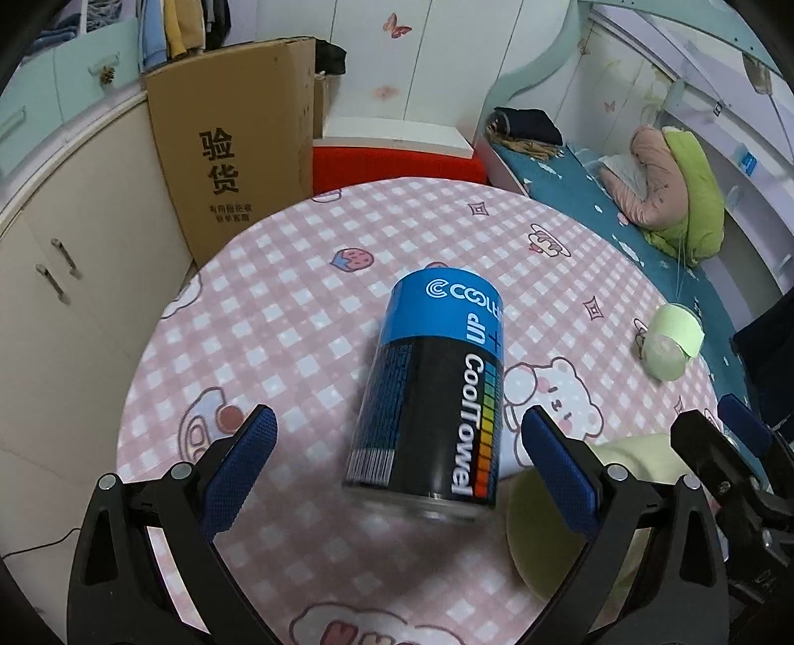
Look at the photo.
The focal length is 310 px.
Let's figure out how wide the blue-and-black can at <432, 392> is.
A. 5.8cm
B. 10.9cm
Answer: A
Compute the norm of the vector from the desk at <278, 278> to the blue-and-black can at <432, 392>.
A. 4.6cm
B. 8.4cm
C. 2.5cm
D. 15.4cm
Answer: D
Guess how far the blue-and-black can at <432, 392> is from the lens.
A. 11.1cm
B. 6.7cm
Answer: A
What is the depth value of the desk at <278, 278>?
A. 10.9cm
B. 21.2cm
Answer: B
